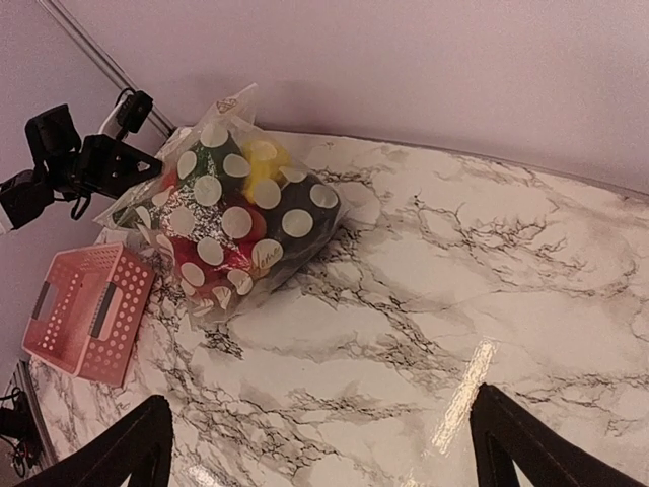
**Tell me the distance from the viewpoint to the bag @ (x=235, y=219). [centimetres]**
32.1 cm

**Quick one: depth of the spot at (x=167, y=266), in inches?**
20.2 in

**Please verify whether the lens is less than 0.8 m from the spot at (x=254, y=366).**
Yep

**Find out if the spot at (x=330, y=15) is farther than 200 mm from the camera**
Yep

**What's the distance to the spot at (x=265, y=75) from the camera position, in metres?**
0.475 m

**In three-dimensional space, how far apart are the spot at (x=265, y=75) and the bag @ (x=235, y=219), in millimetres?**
272 mm

